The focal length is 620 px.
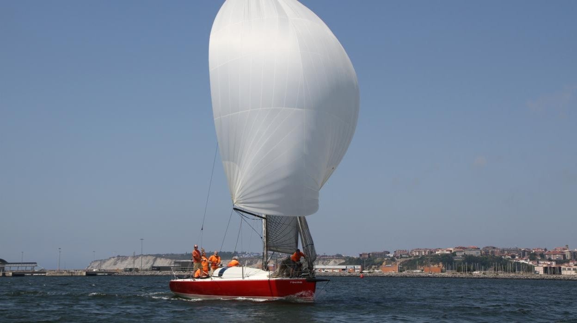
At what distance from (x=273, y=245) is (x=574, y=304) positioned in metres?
17.2

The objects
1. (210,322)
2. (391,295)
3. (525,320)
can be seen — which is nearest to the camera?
(210,322)

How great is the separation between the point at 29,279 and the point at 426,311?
202 feet

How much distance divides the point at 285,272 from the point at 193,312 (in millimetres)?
4330

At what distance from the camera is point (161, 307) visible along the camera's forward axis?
80.8 feet

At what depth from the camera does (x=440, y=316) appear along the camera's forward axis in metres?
23.1

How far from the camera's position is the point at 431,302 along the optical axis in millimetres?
30609

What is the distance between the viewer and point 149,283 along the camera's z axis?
5688cm

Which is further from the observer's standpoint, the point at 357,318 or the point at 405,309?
the point at 405,309

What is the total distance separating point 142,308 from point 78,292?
567 inches

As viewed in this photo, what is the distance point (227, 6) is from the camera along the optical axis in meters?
26.4

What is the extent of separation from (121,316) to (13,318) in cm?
352

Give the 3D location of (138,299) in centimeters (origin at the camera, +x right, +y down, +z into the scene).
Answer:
(-727, 671, 3027)

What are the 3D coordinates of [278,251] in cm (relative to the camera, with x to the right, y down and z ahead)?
(-42, 376, 2617)

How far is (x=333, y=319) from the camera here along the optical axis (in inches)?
811

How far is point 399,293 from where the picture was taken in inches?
1580

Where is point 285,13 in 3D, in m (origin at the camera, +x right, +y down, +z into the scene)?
(-0.14, -5.91, 24.91)

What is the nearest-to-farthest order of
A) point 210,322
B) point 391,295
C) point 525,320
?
point 210,322 < point 525,320 < point 391,295

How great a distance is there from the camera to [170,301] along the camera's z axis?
89.0 ft

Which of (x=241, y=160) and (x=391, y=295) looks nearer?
(x=241, y=160)

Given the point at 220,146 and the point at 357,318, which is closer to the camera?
the point at 357,318

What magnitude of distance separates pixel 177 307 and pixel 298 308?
16.2 ft

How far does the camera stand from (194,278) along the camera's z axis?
26750 millimetres
